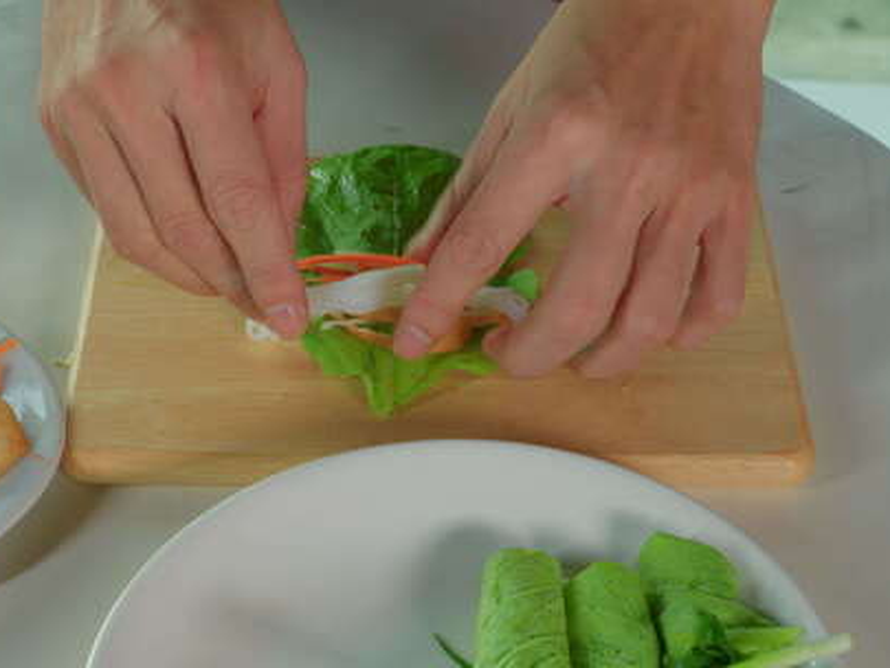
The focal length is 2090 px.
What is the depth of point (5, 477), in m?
0.798
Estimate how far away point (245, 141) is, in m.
0.778
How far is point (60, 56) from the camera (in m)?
0.808
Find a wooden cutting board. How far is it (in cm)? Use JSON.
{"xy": [291, 412], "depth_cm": 86.7}
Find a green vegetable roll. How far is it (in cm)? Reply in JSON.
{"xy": [686, 568], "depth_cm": 75.1}
